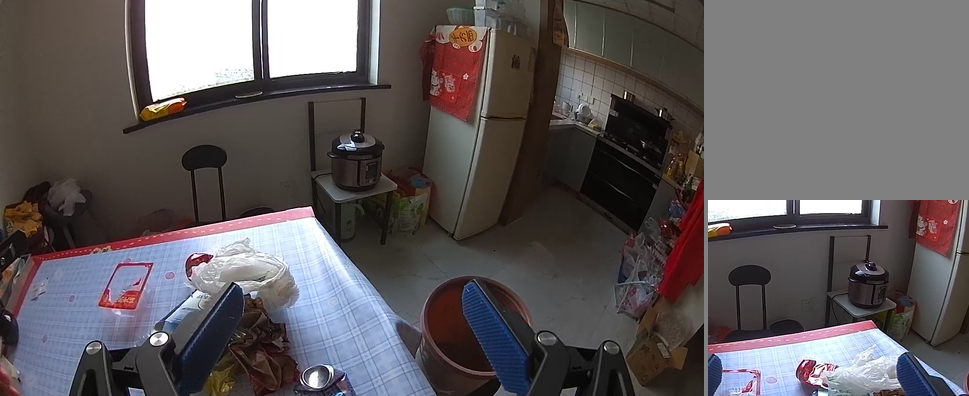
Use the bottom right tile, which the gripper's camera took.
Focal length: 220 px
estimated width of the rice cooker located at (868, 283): 27 cm
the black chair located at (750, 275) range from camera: 120 cm
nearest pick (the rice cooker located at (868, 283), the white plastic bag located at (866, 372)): the white plastic bag
